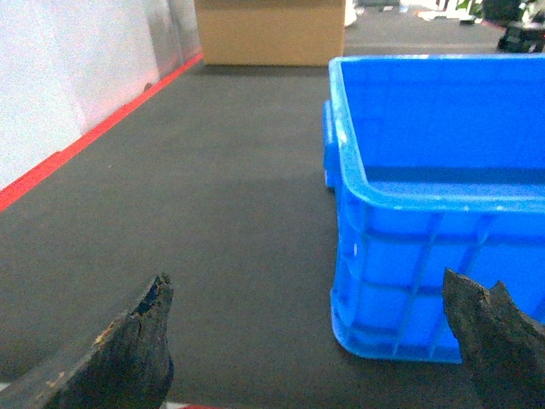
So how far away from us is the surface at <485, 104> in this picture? I'd say 17.8in.
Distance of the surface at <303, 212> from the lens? That's 18.1in.
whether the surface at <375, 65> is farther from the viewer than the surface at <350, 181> Yes.
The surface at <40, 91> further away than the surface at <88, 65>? No.
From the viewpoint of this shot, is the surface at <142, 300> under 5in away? Yes.
